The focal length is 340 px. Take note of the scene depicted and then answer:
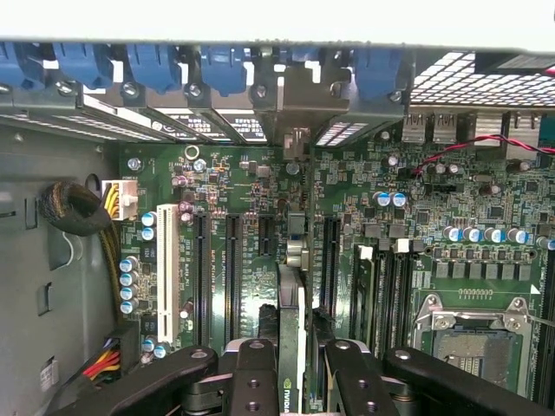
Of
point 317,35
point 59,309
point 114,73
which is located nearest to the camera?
point 317,35

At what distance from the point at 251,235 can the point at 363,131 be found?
0.346 ft

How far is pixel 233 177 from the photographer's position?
0.215 metres

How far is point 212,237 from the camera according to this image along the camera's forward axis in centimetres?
21.8

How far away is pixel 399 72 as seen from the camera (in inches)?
3.93

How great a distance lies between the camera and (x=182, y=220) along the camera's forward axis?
0.207 metres

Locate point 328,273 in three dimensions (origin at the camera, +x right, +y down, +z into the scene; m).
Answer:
(0.033, 0.039, 0.217)

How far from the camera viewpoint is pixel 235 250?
218 mm

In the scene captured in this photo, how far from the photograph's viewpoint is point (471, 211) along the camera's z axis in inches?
8.42

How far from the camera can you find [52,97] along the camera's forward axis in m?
0.105

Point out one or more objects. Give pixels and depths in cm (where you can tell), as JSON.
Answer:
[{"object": "square silver processor socket", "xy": [468, 334], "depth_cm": 21.8}, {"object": "green motherboard", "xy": [251, 186], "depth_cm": 21.5}, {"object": "gpu", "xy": [291, 299]}]

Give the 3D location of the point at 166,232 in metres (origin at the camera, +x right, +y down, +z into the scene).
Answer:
(-0.067, 0.013, 0.207)

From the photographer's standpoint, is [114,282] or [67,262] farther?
[114,282]

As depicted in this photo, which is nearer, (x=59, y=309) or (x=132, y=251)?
(x=59, y=309)

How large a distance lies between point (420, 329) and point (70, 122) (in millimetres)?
225

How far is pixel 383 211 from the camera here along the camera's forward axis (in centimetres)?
21.5

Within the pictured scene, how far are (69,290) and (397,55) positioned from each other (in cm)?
19.0

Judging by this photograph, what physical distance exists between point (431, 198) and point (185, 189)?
0.509 ft
